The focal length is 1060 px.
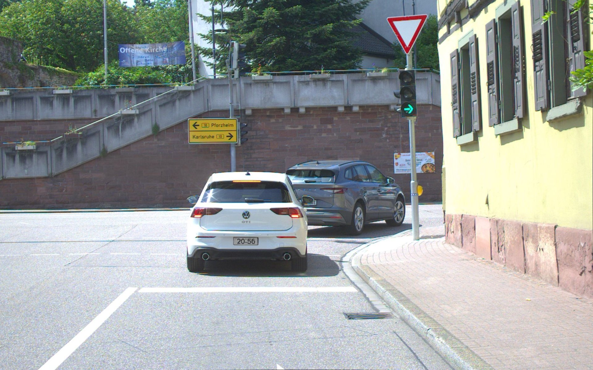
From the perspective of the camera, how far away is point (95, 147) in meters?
43.5

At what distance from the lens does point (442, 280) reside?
13.0m

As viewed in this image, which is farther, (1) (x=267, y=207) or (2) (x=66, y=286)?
(1) (x=267, y=207)

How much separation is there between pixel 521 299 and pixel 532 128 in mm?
2575

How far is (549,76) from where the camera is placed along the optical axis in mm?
11647

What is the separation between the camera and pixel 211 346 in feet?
29.6

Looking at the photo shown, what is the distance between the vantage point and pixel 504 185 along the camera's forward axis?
14498 millimetres

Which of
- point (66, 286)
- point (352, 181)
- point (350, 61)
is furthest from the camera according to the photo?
point (350, 61)

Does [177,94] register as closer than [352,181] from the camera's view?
No

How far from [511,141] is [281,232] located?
132 inches

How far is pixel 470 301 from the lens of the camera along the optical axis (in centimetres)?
1083

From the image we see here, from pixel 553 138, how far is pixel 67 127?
36984 mm

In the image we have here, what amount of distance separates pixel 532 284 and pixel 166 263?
649 cm

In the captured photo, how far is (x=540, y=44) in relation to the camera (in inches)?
479

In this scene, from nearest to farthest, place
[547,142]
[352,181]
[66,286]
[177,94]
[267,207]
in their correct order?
[547,142] → [66,286] → [267,207] → [352,181] → [177,94]

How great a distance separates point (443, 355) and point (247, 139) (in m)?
34.9

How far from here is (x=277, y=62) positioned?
53388mm

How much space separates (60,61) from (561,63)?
192ft

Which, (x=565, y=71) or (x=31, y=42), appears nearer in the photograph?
(x=565, y=71)

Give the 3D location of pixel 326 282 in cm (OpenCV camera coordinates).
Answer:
(41, 132, 1383)

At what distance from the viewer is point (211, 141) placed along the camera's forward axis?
43.1 meters

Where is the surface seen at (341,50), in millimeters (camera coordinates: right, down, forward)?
(2122, -5897, 47985)

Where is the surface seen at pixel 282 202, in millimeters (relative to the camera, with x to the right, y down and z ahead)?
(-168, 299, 14721)
